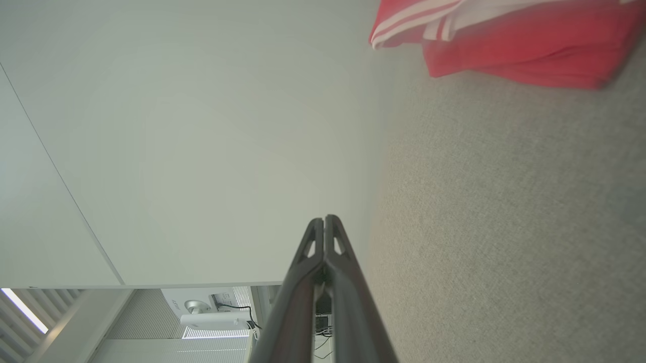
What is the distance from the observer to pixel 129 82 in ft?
1.620

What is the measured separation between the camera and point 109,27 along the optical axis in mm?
446

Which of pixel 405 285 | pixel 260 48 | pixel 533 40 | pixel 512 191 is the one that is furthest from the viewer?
pixel 260 48

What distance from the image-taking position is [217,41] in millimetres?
463

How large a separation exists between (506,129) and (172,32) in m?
0.549

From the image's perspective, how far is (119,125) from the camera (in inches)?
21.14

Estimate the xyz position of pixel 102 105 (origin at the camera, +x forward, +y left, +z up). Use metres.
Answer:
(0.515, 0.468, 0.159)

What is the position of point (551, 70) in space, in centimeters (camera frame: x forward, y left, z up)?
(11.7, -11.2, 5.4)

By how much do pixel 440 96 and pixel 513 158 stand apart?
10.0 cm

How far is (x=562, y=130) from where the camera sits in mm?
119

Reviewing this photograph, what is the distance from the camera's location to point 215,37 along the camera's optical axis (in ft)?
1.508

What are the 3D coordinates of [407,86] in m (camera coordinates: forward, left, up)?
(0.301, -0.103, 0.113)

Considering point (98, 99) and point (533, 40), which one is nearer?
point (533, 40)

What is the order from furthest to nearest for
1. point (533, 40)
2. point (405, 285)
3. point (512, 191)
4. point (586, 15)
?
point (405, 285) → point (512, 191) → point (533, 40) → point (586, 15)

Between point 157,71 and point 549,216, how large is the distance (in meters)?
0.616

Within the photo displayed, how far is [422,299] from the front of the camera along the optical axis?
0.256 m

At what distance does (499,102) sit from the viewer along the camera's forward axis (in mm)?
157

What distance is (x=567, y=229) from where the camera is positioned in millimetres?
117

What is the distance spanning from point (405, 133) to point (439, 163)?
3.47 inches

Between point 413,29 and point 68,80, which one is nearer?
point 413,29

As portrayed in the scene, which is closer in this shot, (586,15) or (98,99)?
(586,15)

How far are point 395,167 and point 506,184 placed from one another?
0.615ft

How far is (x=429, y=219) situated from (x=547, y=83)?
0.481 ft
